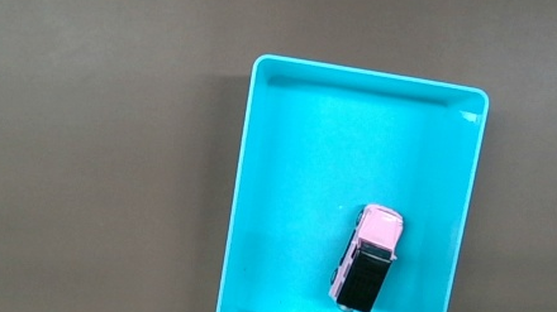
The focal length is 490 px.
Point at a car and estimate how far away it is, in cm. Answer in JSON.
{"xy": [360, 274], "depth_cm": 56.1}
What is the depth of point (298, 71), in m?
0.54
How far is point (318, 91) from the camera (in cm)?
59.4
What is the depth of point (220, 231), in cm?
61.4
